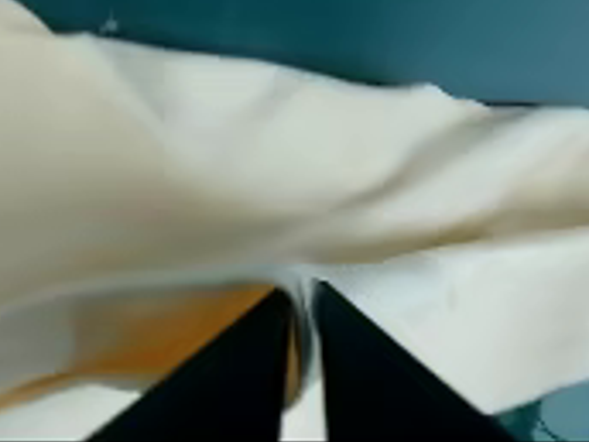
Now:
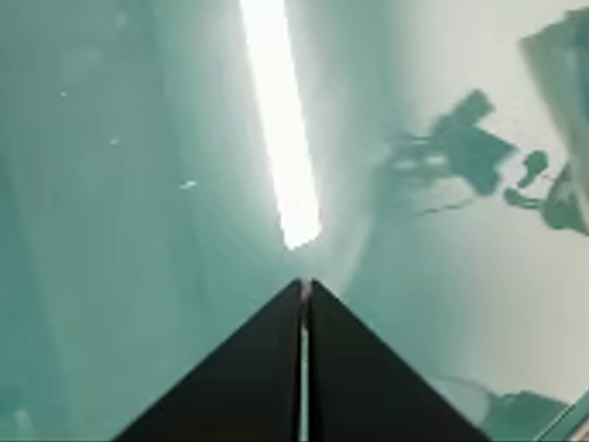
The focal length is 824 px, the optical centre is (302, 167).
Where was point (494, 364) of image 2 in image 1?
out of view
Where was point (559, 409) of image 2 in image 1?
out of view
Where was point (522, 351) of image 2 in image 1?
out of view
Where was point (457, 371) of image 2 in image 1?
out of view
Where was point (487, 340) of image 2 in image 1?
out of view
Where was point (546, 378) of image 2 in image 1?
out of view
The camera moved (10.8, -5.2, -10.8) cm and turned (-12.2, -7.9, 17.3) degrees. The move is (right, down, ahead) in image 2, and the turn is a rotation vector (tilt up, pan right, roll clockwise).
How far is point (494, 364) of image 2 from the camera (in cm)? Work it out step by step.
In image 1: out of view, so can't triangulate
Depth by eye ≈ 67.3 cm
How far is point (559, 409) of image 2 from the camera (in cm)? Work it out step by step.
In image 1: out of view, so can't triangulate
Depth by eye ≈ 74.5 cm
